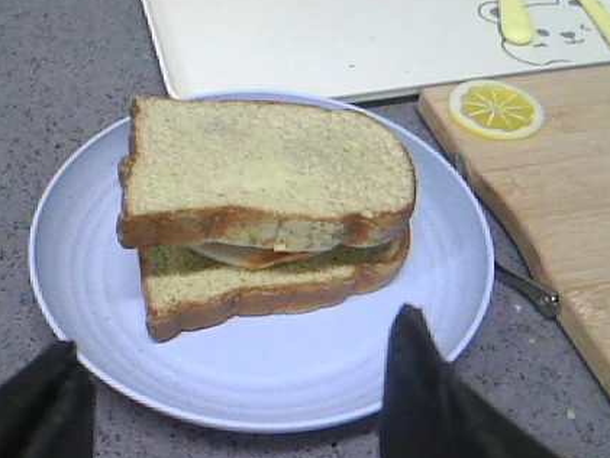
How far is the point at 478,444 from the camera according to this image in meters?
0.087

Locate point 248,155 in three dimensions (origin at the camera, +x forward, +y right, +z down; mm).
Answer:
(343, -27, -35)

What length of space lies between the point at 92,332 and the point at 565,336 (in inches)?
8.88

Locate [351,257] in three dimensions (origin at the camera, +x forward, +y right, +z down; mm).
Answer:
(348, 22, 14)

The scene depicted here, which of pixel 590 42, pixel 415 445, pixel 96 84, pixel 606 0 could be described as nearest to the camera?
pixel 415 445

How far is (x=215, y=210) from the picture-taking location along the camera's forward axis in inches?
12.02

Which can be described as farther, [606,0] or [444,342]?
[606,0]

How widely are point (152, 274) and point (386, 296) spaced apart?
11.7cm

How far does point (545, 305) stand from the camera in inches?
14.13

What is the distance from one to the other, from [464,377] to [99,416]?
16.7 centimetres

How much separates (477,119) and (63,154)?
0.827ft

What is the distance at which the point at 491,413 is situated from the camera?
0.306ft

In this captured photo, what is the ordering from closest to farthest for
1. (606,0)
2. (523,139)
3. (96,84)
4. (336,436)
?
(336,436)
(523,139)
(96,84)
(606,0)

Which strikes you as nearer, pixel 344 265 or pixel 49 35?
pixel 344 265

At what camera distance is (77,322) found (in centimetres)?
31.8

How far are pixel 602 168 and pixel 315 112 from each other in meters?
0.169

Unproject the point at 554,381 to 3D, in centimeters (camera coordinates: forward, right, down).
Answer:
(33.6, 11.4, 7.0)

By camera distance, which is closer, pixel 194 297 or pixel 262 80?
pixel 194 297

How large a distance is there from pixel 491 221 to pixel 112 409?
227 mm

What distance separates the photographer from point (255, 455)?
0.300 m

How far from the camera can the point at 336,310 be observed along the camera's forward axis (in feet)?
1.155

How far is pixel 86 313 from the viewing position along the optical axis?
0.328m

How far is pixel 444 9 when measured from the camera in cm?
56.6
